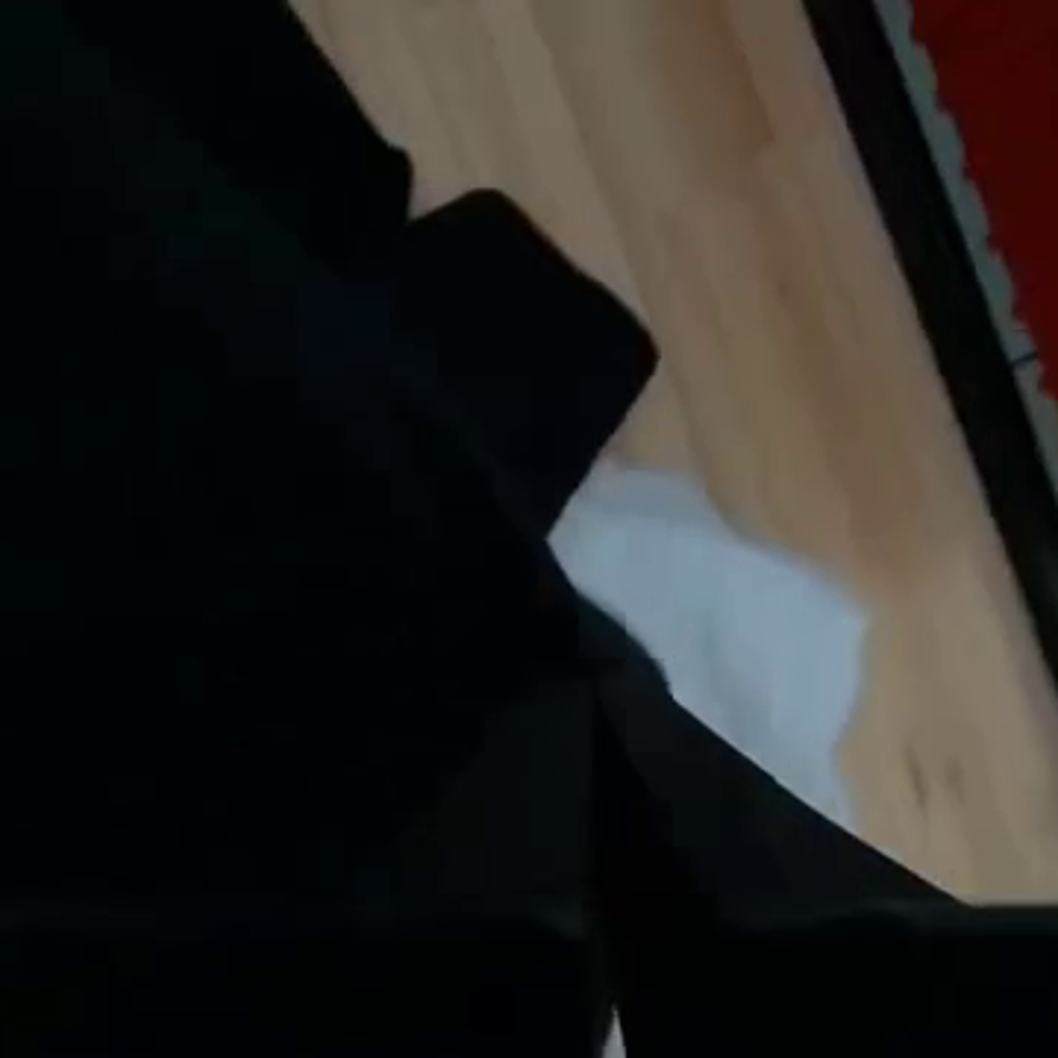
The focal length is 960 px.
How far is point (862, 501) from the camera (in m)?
0.414
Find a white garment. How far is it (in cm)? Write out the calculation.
Pixel: (750, 630)
Edges: (572, 500), (847, 715)
Apparent size = sqrt((847 - 572)^2 + (715 - 500)^2) = 349 px
Real size ≈ 14.8 cm
Depth = focal length * real size / apparent size = 960 * 14.8 / 349 = 40.7 cm
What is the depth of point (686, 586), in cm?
38.1
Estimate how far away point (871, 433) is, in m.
0.420
